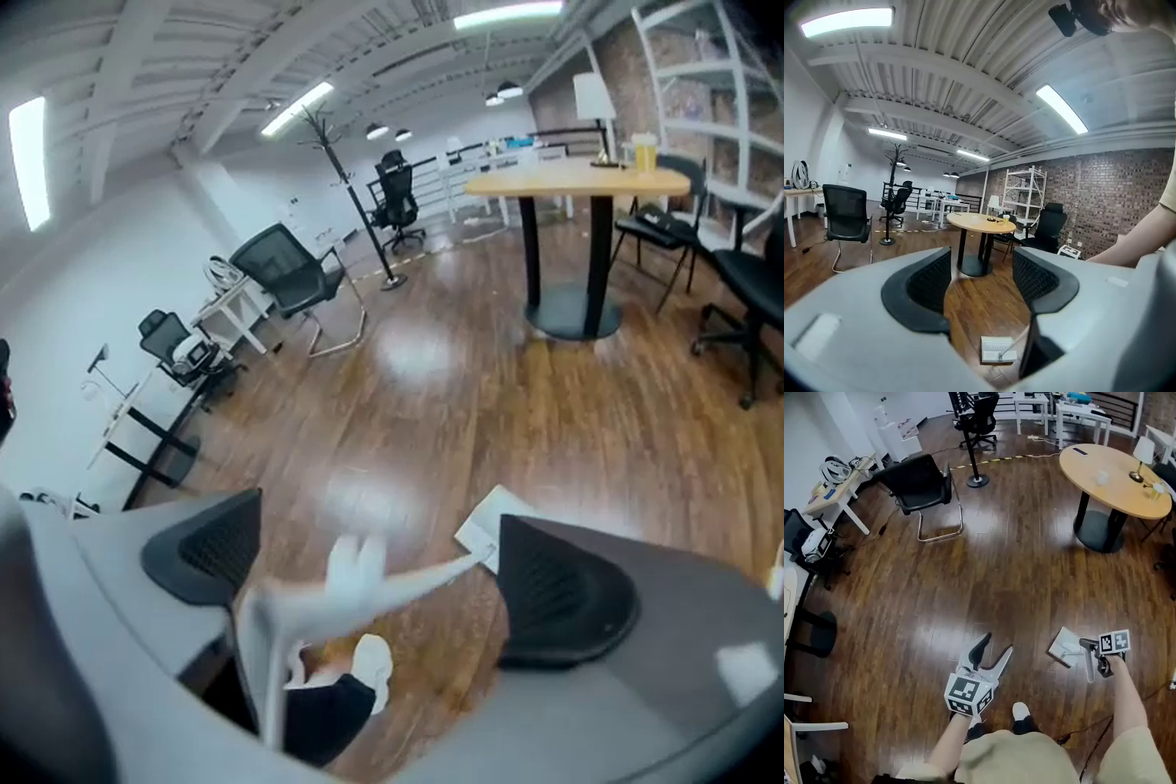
### How far apart are the spot at pixel (450, 399) and the cloth @ (493, 527) in real space, point to point?
A: 0.32m
B: 0.57m
B

### The cloth @ (493, 527) — depth?
A: 0.62m
B: 1.27m
A

### i need the depth for the spot at pixel (215, 345)
A: 1.84m
B: 0.84m
A

### hey which is further back, the spot at pixel (266, 463) or the spot at pixel (474, 216)
A: the spot at pixel (474, 216)
B: the spot at pixel (266, 463)
A

### Estimate how far from the lens the spot at pixel (231, 274) is.
A: 1.18m
B: 1.90m
B

### The spot at pixel (468, 240) vs the spot at pixel (450, 399): is the first one nearer the camera?
A: No
B: Yes
A

### Quick one: depth of the spot at pixel (298, 259)?
A: 1.93m
B: 1.22m
B

### What's the spatial distance between the spot at pixel (231, 274) and the spot at pixel (215, 345)?
A: 0.77m
B: 1.39m
A

